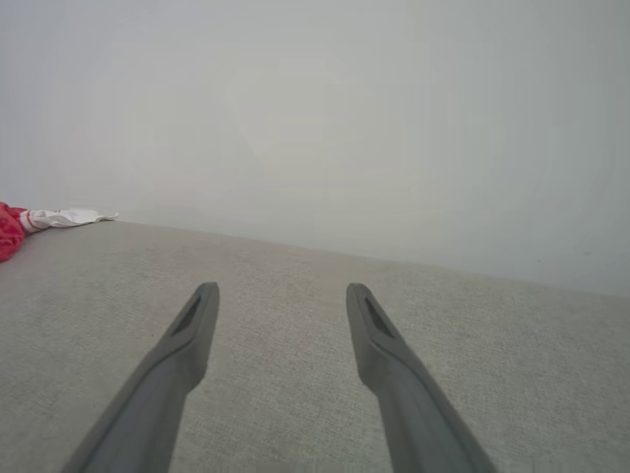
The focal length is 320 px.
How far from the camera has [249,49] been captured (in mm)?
461

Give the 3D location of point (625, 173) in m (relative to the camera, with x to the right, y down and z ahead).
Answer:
(0.365, -0.074, 0.411)

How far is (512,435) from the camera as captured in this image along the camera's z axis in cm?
18.5

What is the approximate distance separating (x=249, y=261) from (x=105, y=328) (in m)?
0.154

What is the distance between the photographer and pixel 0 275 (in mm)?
343

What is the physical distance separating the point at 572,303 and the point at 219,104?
1.666 feet

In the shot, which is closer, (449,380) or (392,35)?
(449,380)

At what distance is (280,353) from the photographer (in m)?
0.232

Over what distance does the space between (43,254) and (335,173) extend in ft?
1.392

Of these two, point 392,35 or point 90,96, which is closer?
point 392,35

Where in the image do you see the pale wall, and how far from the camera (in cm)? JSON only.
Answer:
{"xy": [279, 98], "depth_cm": 48.2}

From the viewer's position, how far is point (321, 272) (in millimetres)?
340

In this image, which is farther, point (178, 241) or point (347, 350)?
point (178, 241)

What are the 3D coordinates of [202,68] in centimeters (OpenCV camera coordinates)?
(-17.5, -26.2, 49.2)

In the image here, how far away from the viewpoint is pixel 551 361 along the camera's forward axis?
0.231 metres

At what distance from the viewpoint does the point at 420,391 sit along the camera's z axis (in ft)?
0.239

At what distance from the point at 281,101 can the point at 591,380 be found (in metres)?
0.453

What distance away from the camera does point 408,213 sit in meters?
0.509
